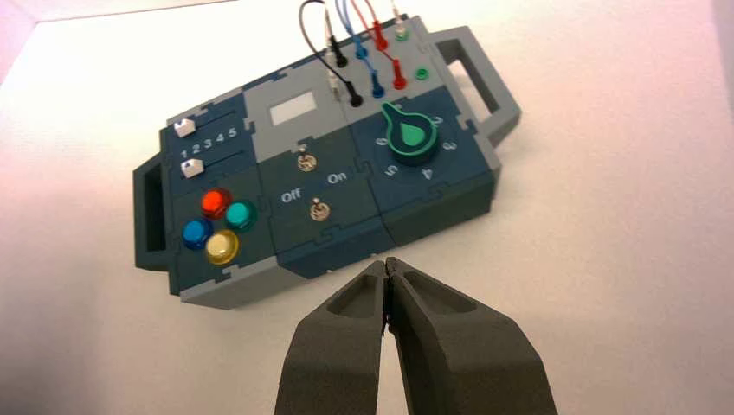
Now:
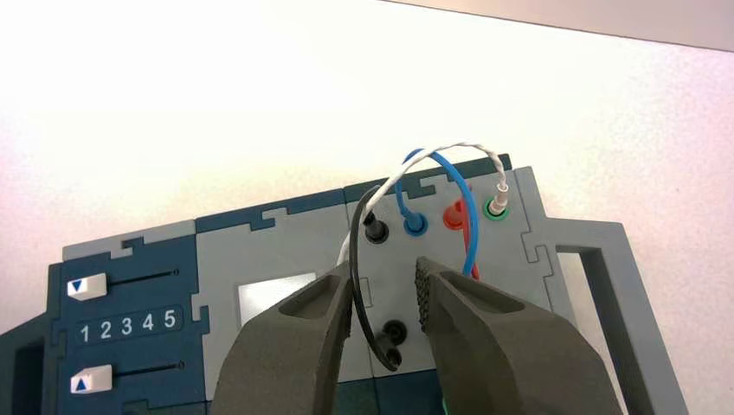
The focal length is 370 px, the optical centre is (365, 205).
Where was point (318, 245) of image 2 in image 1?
[311, 77]
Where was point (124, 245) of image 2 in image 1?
[202, 109]
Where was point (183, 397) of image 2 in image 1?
[243, 166]
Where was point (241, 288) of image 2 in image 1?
[271, 108]
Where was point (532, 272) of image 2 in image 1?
[424, 56]
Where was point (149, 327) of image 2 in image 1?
[221, 140]
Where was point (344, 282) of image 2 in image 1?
on the gripper
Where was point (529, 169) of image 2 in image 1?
[417, 16]
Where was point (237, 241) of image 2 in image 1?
[266, 88]
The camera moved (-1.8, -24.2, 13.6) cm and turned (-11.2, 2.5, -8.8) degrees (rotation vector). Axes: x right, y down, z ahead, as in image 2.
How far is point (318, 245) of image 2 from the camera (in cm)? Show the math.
In image 1: (311, 77)
Lens distortion: small
Without the rotation = (311, 77) rotated by (11.2, -2.5, 8.8) degrees = (317, -21)
Disparity in y = -21 − 245 = -266 px
Pixels from centre = -21 − 205 = -226 px
Depth = (focal length × move down − pixels from centre × move ahead) ÷ disparity = (370 × (-24.2) − (-226) × 13.6) ÷ (-266) = (-8954 − (-3073.6)) ÷ (-266) = -5880.4 ÷ (-266) = 22.1 cm
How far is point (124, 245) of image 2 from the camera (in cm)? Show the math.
In image 1: (202, 109)
Lens distortion: small
Without the rotation = (202, 109) rotated by (11.2, -2.5, 8.8) degrees = (192, -5)
Disparity in y = -5 − 245 = -250 px
Pixels from centre = -5 − 205 = -210 px
Depth = (focal length × move down − pixels from centre × move ahead) ÷ disparity = (370 × (-24.2) − (-210) × 13.6) ÷ (-250) = (-8954 − (-2856)) ÷ (-250) = -6098 ÷ (-250) = 24.4 cm
